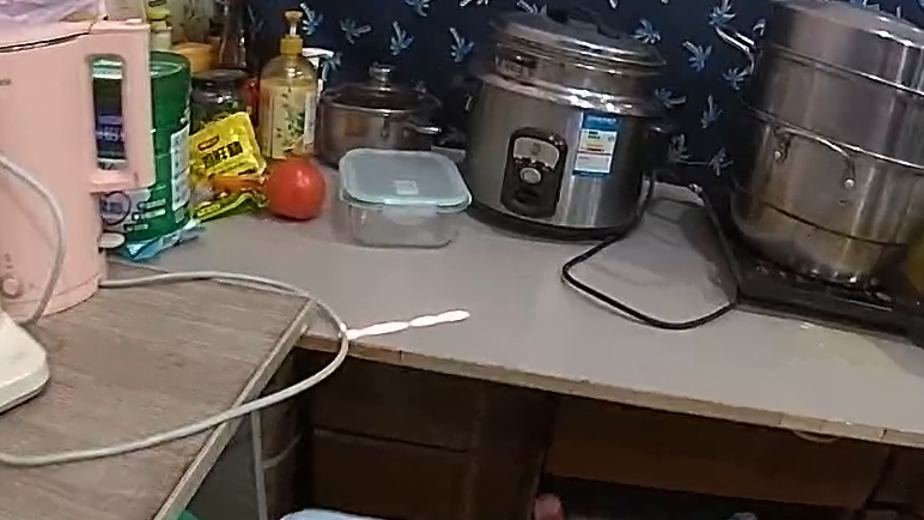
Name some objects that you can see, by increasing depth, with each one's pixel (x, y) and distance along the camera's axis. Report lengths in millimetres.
1. clear plastic container: [389, 197], 810 mm
2. silver rice cooker: [565, 115], 847 mm
3. red tomato: [295, 188], 855 mm
4. yellow soap bottle: [289, 83], 955 mm

